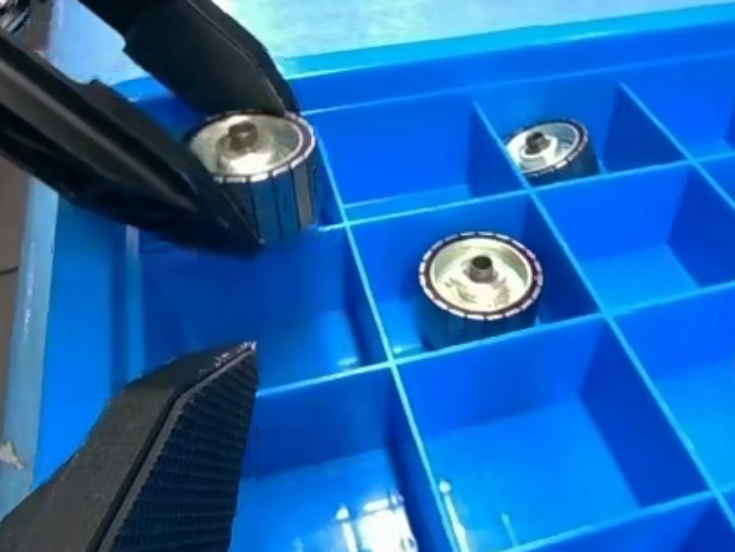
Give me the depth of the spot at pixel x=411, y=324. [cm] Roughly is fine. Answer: About 21 cm from the camera.
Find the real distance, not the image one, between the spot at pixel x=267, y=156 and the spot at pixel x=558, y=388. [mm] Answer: Somewhere around 97 mm.
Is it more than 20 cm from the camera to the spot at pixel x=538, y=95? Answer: yes
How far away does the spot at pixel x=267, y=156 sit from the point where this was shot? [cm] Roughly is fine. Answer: Roughly 17 cm from the viewpoint.
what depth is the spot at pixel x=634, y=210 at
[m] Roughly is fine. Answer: I'd say 0.22 m.
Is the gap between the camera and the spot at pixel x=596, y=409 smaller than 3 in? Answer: no
